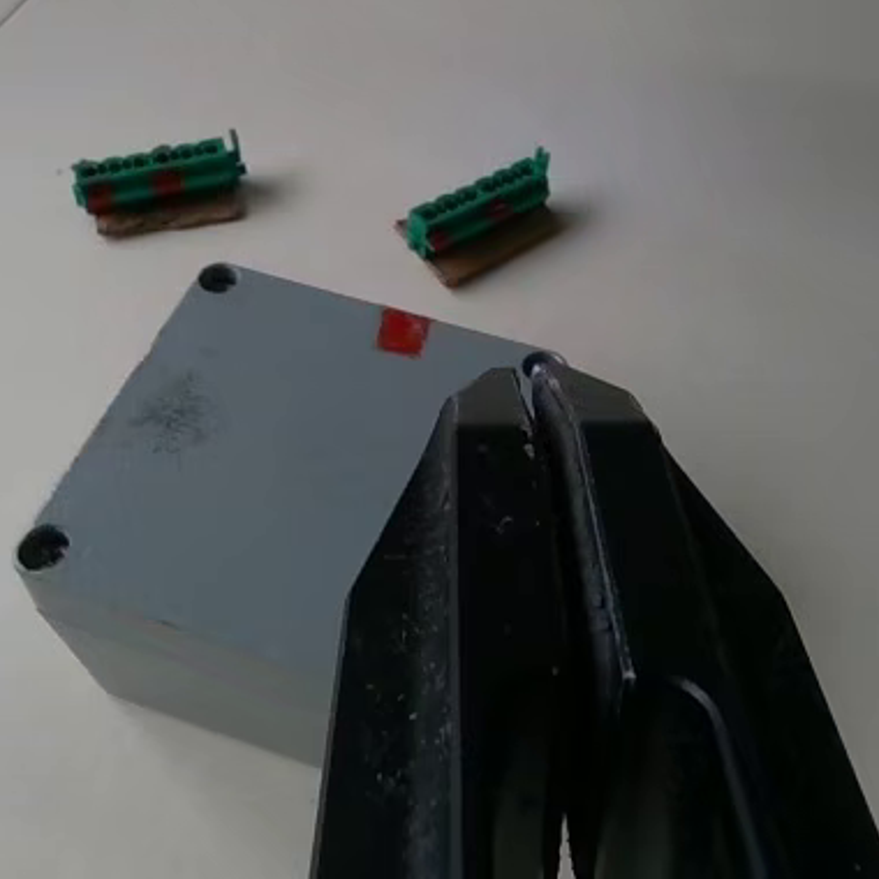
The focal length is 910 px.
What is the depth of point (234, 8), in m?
0.341
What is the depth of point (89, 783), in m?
0.172
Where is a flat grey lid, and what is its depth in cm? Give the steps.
Pixel: (253, 466)
Edge pixels: (159, 644), (364, 301)
Size in pixels = √((364 - 159)² + (644 - 301)²) = 400 px
True size ≈ 7.1 cm
Distance from the camera = focal length × true size / size in pixels = 910 × 7.1 / 400 = 16.2 cm
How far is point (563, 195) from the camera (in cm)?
28.4
